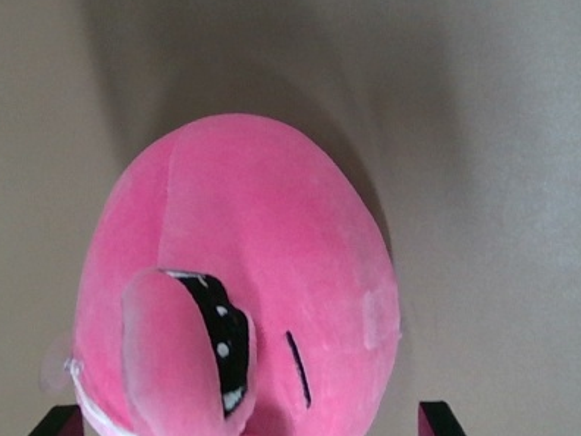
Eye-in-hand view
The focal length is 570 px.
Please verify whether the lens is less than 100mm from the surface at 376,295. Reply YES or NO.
NO
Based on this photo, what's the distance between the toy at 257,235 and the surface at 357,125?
119mm
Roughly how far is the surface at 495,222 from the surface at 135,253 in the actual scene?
188mm
